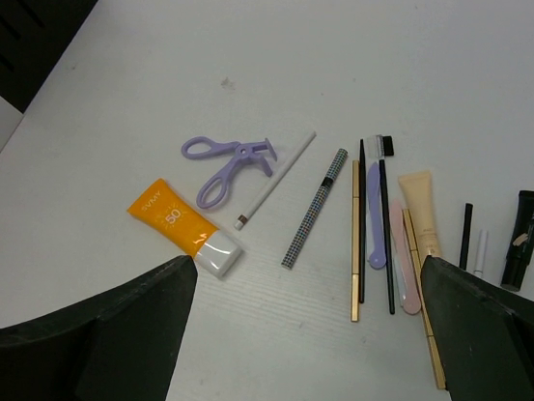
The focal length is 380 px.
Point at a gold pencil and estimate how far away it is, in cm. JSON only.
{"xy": [408, 226], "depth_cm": 34.5}
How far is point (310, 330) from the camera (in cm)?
32.0
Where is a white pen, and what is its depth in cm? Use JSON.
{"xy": [295, 155], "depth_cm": 37.9}
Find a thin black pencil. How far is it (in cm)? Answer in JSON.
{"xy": [382, 164], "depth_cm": 36.9}
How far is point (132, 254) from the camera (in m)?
0.35
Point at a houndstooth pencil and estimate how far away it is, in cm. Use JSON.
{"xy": [338, 163], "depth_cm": 37.0}
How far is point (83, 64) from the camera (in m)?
0.45
